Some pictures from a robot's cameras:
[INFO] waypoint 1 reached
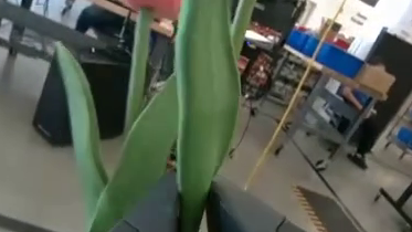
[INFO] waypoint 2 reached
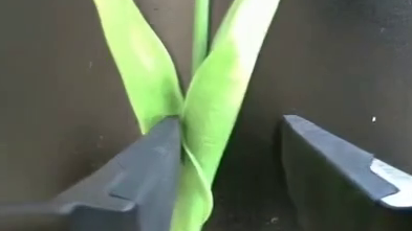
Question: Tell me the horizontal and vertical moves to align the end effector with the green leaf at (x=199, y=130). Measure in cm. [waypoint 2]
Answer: left by 1.2 cm; up by 0.8 cm

